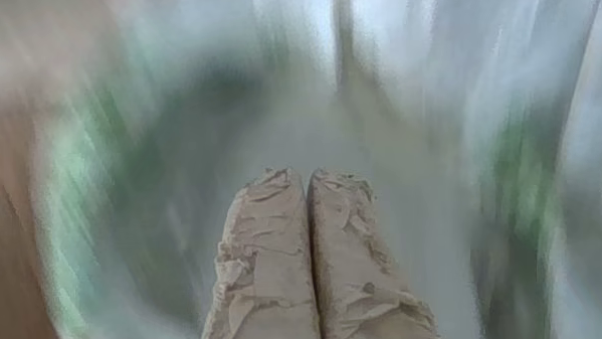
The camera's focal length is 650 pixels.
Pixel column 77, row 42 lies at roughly 19.7 inches from the camera.
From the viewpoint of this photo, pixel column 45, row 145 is 20.3 inches away.
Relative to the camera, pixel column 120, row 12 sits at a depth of 19.4 inches.
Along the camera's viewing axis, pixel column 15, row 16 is 19.7 inches out.
